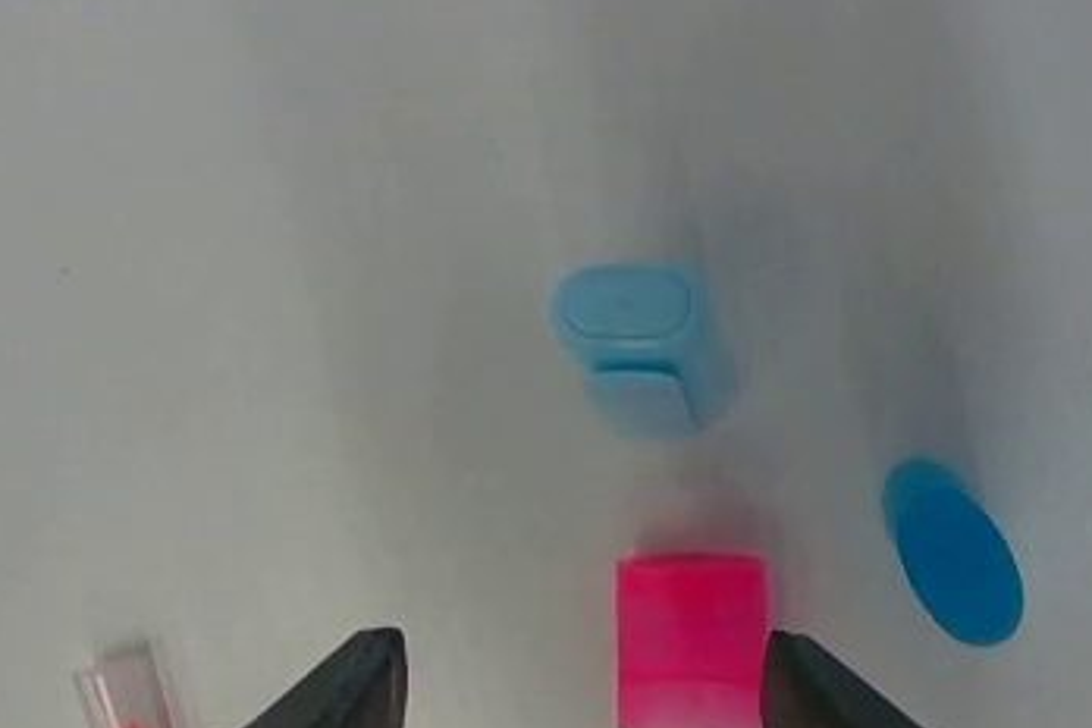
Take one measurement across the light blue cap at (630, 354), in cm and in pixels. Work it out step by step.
True size: about 1.9 cm
Opposite edges: (584, 369), (713, 330)
Size in the image = sqrt((713 - 584)^2 + (369 - 330)^2) = 135 px
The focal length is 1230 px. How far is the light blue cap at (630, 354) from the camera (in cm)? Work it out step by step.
Distance from the camera = focal length * true size / size in the image = 1230 * 1.9 / 135 = 17.3 cm
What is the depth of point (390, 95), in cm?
21.4
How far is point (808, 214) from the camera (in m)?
0.206
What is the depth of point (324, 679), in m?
0.125
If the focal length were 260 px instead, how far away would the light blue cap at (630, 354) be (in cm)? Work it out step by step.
Distance from the camera = focal length * true size / size in the image = 260 * 1.9 / 135 = 3.7 cm
